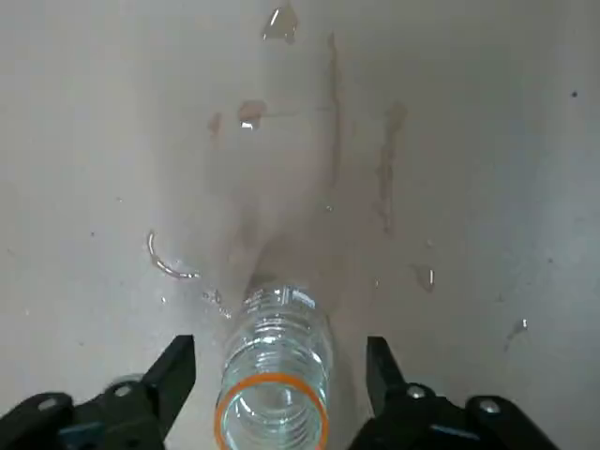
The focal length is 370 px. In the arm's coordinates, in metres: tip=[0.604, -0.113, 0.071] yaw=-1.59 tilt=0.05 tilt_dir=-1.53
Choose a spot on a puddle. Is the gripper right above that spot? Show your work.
Puddle: pixel (282, 23)
Spot straight below the gripper: (282, 348)
Gap right in the image: about 0.000 m
Gap up in the image: about 0.161 m
Image right, in the arm's axes = (cos(yaw), sin(yaw)) = (cos(-1.59), sin(-1.59)) = (-0.019, -1.000)
Image up, in the arm's axes = (-sin(yaw), cos(yaw)) = (1.000, -0.019)
Move = gap right * image right + gap up * image up = 0.000 * (-0.019, -1.000) + 0.161 * (1.000, -0.019) = (0.161, -0.003) m
Goal = tip + move = (0.604, -0.113) + (0.161, -0.003) = (0.765, -0.116) m
Distance to move = sqrt(0.161^2 + (-0.003)^2) = 0.161 m
Lined up (within 0.02 m)? 0.161 >= 0.02, so no
